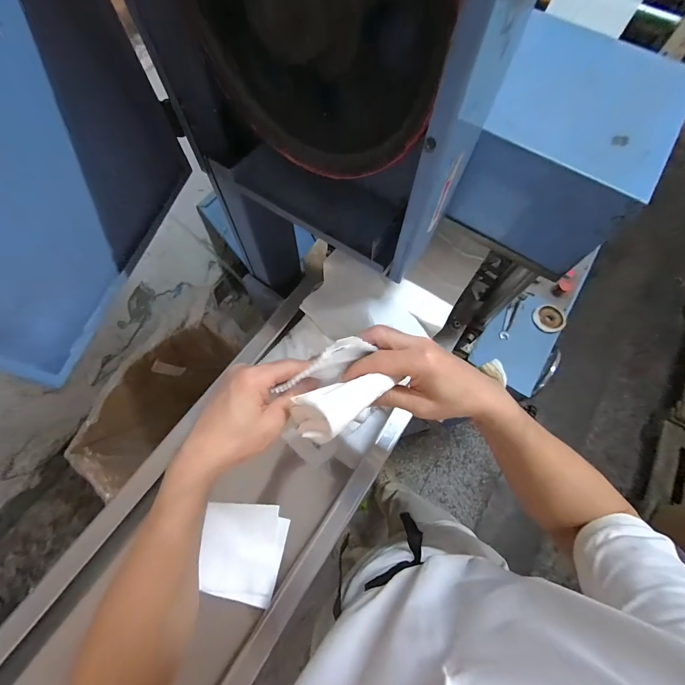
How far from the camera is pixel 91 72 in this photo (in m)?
0.363

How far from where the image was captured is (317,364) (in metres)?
0.274

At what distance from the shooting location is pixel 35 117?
1.314 feet

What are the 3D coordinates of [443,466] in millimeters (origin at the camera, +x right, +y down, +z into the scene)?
(463, 566, 1449)

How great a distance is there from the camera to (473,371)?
312mm

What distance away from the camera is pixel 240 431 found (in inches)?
10.63

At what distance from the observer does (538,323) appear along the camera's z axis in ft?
2.711

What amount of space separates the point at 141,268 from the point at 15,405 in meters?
0.647

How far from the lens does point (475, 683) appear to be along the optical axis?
0.236 metres

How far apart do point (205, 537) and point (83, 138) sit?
561 mm

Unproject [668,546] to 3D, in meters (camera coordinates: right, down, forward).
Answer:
(0.302, 0.189, 0.294)

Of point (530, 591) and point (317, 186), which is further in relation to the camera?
point (317, 186)

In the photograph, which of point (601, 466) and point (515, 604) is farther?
point (601, 466)

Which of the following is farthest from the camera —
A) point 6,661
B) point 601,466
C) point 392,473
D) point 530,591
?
point 601,466

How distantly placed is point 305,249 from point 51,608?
87.4cm

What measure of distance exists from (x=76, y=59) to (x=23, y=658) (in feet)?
2.464

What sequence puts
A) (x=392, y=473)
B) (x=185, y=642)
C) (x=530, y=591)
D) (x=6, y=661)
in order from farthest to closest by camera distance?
1. (x=392, y=473)
2. (x=6, y=661)
3. (x=530, y=591)
4. (x=185, y=642)

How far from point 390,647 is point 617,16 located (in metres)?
1.594

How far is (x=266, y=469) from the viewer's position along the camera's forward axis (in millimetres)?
762

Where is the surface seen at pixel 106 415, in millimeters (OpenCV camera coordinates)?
(-550, 170, 738)

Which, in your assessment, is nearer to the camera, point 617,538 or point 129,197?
point 617,538

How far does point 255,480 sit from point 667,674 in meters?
0.695

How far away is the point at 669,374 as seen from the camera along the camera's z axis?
1500 millimetres
